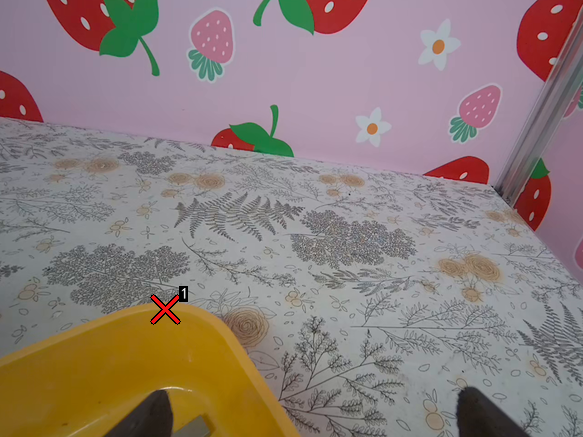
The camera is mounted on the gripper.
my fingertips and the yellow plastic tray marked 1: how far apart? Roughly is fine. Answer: 5 in
